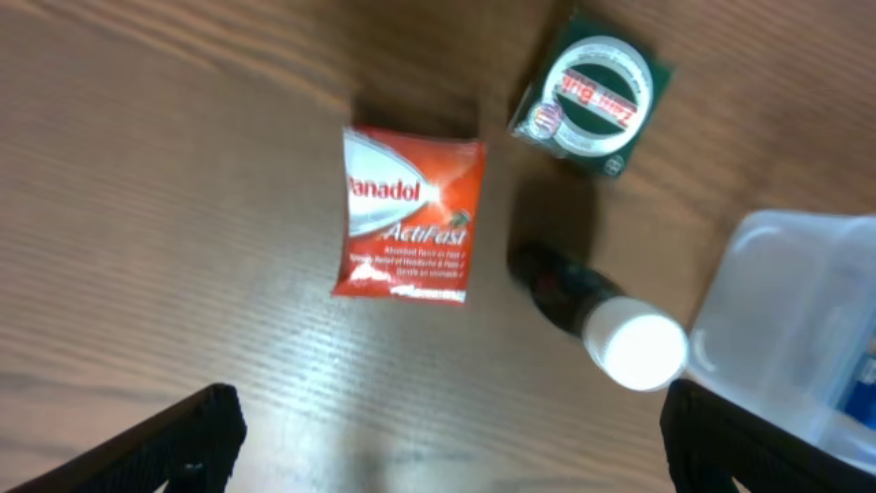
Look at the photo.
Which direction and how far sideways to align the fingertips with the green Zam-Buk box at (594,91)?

right by 7.7 centimetres

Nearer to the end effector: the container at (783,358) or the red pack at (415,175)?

the red pack

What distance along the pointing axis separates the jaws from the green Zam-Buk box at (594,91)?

16.4 centimetres

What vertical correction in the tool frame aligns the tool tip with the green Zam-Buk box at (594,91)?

up by 4.4 centimetres

